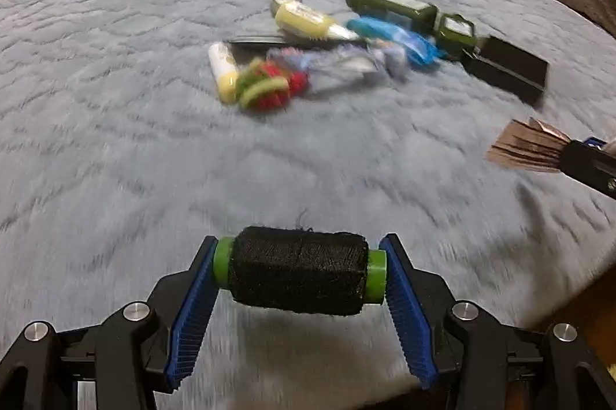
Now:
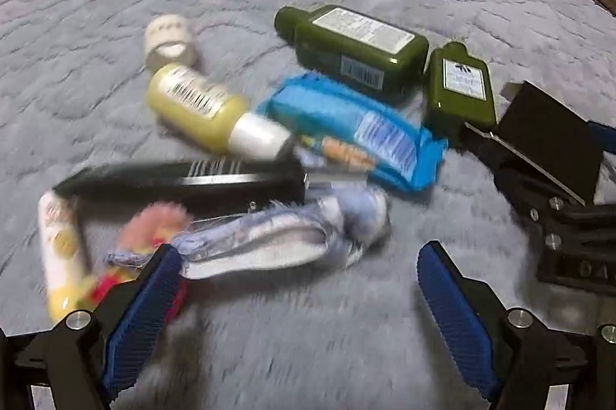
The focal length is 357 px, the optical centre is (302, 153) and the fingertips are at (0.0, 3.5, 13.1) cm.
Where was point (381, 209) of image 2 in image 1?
[406, 58]
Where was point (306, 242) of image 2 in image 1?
[367, 61]
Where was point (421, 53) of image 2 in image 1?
[433, 13]
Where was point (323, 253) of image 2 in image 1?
[374, 71]
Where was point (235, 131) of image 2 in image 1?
[329, 31]
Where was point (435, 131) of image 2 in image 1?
[440, 49]
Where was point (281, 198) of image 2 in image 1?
[356, 46]
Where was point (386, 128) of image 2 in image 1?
[411, 37]
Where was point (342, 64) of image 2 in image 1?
[387, 15]
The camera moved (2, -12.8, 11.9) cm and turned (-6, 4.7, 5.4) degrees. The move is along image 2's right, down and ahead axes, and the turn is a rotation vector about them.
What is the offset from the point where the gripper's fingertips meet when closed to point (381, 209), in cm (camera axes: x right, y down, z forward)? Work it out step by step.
Match in image 1: (406, 58)
Lens distortion: small
With the camera's turn undone = (406, 58) rotated by (6, -4.7, -5.4) degrees = (367, 11)
Shift in y = 11 − 209 = -198 px
Pixels from centre = 11 − 153 = -142 px
Depth = (focal length × move down − pixels from centre × move ahead) / shift = (357 × (-12.8) − (-142) × 11.9) / (-198) = (-4569.6 − (-1689.8)) / (-198) = -2879.8 / (-198) = 14.5 cm
Right of the camera = (x − centre x) × depth / focal length = (381 − 302) × 14.5 / 357 = 3.2 cm
Down from the camera = (y − centre y) × depth / focal length = (209 − 153) × 14.5 / 357 = 2.3 cm
From the fingertips = (right, down, depth) − fingertips = (3.2, 2.3, 14.5) − (0.0, 3.5, 13.1) = (3.2, -1.2, 1.4) cm
Would closing now pinch that exact spot? no
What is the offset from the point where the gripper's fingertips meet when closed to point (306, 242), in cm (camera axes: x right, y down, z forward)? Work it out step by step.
Match in image 1: (367, 61)
Lens distortion: small
With the camera's turn undone = (367, 61) rotated by (6, -4.7, -5.4) degrees = (328, 17)
Shift in y = 17 − 242 = -225 px
Pixels from centre = 17 − 153 = -136 px
Depth = (focal length × move down − pixels from centre × move ahead) / shift = (357 × (-12.8) − (-136) × 11.9) / (-225) = (-4569.6 − (-1618.4)) / (-225) = -2951.2 / (-225) = 13.1 cm
Right of the camera = (x − centre x) × depth / focal length = (306 − 302) × 13.1 / 357 = 0.1 cm
Down from the camera = (y − centre y) × depth / focal length = (242 − 153) × 13.1 / 357 = 3.3 cm
From the fingertips = (right, down, depth) − fingertips = (0.1, 3.3, 13.1) − (0.0, 3.5, 13.1) = (0.1, -0.2, 0.0) cm
Would closing now pinch that exact spot? yes
